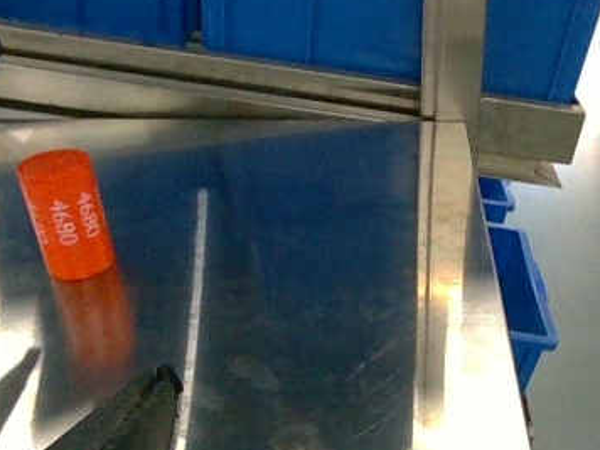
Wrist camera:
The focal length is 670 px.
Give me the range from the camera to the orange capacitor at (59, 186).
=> It's about 44.8 cm away.
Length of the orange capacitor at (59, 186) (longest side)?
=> About 9.1 cm, I think.
